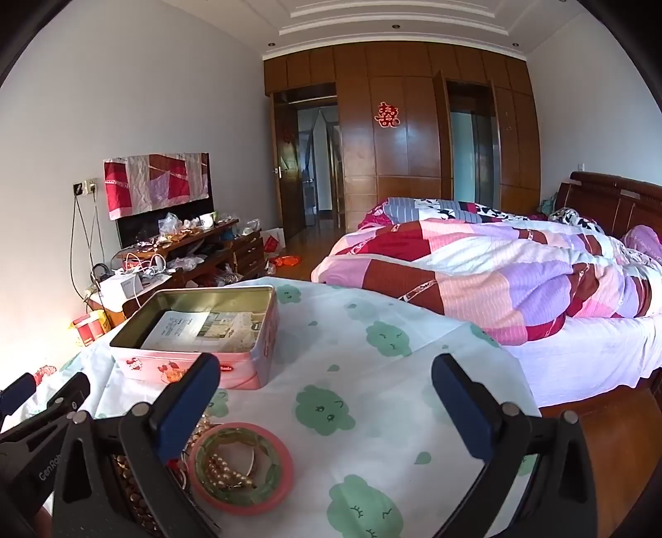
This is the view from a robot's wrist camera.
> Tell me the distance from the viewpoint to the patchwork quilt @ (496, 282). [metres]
0.456 metres
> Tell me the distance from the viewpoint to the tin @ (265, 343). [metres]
0.252 metres
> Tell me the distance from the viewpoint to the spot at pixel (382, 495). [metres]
0.120 metres
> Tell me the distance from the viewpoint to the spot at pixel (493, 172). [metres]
2.338 metres
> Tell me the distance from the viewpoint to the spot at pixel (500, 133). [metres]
1.917 metres
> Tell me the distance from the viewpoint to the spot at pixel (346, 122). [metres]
2.591 metres
